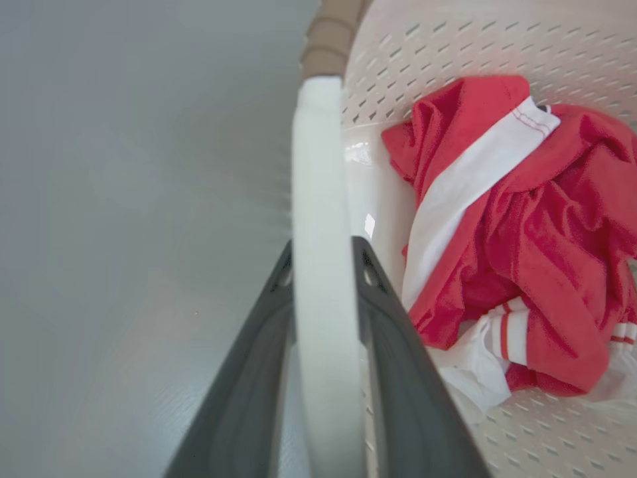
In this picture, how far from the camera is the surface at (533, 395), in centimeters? around 18.9 centimeters
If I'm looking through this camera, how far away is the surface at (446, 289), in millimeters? around 159 millimeters
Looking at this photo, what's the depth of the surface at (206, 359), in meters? around 0.216 meters
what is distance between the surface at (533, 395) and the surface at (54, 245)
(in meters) around 0.301 meters
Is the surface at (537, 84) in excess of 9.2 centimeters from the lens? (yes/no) yes
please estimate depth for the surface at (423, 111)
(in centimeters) around 18.2 centimeters
